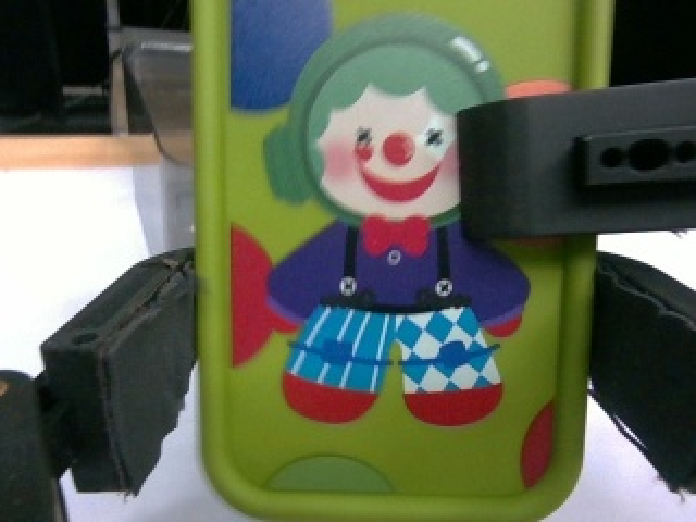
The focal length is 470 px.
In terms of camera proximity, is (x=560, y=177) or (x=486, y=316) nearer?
(x=560, y=177)

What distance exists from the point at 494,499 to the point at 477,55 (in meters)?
0.102

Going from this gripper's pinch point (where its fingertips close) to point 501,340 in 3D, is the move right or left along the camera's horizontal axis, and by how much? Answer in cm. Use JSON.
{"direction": "right", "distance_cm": 2.4}

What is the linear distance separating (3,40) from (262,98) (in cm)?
168.2

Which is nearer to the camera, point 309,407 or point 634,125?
point 634,125

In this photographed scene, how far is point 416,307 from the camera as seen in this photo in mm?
104

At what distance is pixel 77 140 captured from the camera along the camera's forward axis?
404mm

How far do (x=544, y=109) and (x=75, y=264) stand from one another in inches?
10.40

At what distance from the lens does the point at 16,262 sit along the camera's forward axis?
0.254 metres

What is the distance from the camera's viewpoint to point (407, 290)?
10.4 centimetres

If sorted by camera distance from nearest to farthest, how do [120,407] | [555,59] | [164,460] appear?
[120,407] → [555,59] → [164,460]

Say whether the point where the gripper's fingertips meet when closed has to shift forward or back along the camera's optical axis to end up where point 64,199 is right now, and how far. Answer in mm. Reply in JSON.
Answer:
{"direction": "forward", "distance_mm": 196}

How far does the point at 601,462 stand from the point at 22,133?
1864mm

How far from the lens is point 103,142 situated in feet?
1.343

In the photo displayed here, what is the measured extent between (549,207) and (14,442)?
0.082 m

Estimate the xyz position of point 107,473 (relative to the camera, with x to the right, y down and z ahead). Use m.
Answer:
(-0.035, 0.031, 0.068)

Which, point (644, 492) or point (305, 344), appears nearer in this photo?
point (305, 344)

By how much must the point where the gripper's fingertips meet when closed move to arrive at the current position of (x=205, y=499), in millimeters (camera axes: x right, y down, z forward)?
(-64, 85, 66)

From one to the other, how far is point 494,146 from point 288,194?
0.046 meters

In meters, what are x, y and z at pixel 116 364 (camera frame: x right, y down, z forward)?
(-0.032, 0.014, 0.065)

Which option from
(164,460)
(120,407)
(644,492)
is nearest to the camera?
(120,407)

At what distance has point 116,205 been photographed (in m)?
0.314

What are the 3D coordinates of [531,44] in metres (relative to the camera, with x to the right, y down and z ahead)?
(0.039, -0.046, 0.100)

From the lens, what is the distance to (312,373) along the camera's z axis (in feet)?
0.362

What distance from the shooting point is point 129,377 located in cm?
6.8

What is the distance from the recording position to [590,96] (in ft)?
0.249

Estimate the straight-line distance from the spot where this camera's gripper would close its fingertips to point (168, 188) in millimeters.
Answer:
116
